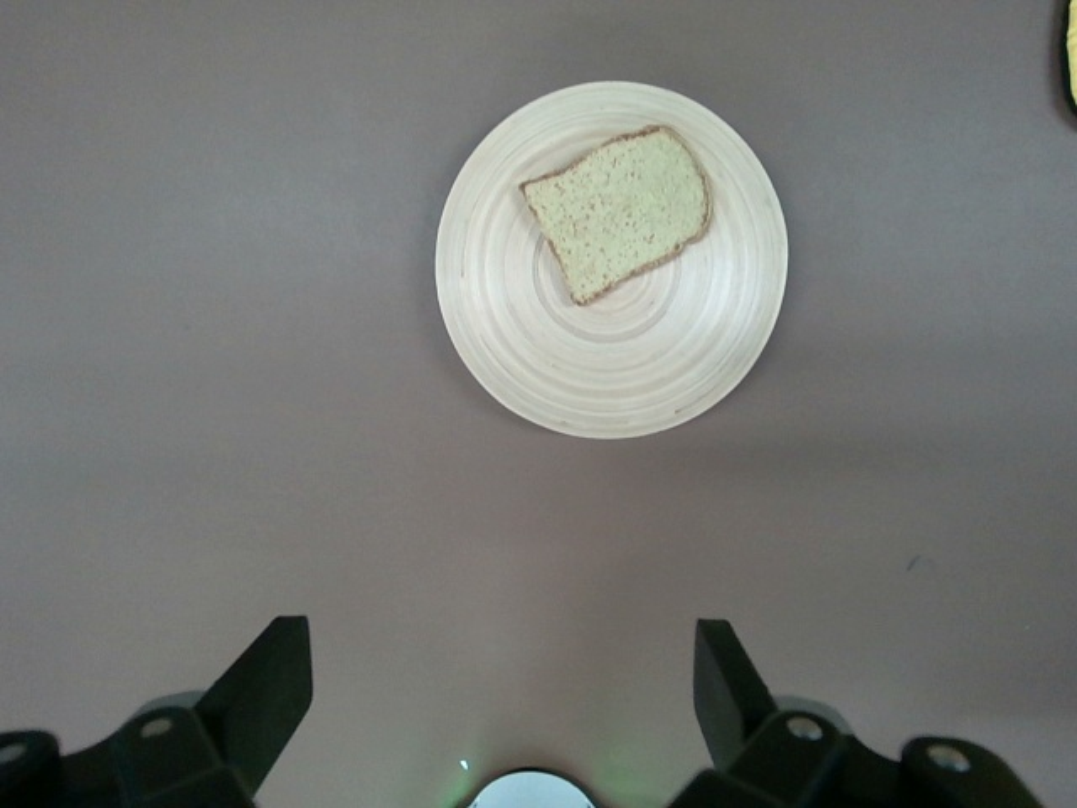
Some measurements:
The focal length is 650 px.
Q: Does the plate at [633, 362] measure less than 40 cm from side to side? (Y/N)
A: Y
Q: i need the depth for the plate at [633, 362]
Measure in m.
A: The camera is 0.600 m from the plate at [633, 362].
